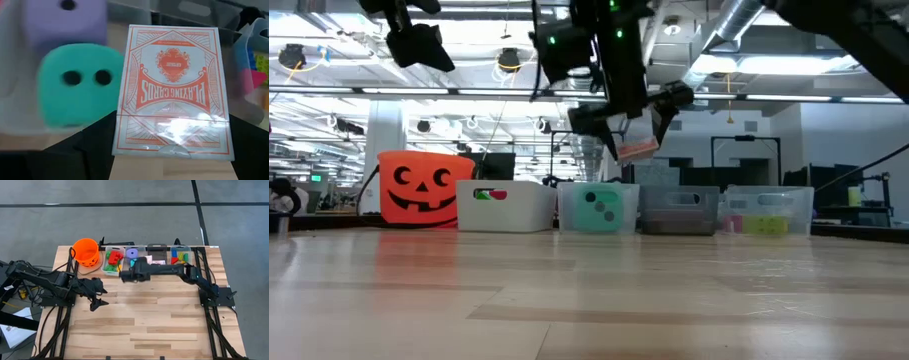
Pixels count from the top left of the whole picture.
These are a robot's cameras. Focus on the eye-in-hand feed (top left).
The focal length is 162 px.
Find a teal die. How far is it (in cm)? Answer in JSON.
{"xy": [77, 85], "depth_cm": 14.7}
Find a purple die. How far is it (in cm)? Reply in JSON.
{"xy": [77, 20], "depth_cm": 16.8}
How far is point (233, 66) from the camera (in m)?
0.289
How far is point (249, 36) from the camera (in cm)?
27.9
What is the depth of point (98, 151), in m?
0.071
